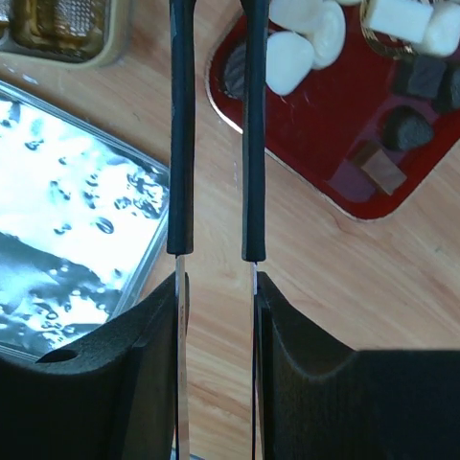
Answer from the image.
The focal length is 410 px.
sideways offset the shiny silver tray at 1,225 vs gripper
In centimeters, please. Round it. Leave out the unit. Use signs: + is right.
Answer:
-15
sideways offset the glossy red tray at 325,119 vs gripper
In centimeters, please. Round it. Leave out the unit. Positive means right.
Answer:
7
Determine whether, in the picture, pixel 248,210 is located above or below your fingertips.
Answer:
above
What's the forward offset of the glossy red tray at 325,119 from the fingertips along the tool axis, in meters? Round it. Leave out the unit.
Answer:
0.15
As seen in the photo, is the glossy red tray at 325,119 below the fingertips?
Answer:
no
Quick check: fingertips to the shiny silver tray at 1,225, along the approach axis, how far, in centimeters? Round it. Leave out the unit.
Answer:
9
